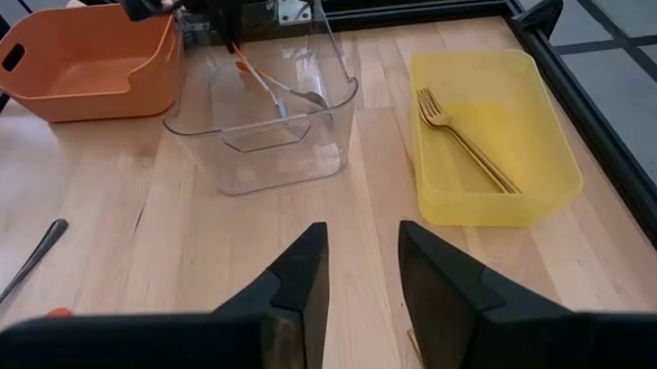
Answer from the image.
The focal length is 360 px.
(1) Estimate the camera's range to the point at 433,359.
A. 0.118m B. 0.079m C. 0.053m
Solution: B
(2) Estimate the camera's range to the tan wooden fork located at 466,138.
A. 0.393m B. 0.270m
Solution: A
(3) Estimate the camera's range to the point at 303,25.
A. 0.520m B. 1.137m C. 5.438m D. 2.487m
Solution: A
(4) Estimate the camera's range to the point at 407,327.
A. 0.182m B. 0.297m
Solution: B
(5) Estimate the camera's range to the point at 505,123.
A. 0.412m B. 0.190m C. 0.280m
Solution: A
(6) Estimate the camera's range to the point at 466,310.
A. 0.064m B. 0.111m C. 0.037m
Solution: A
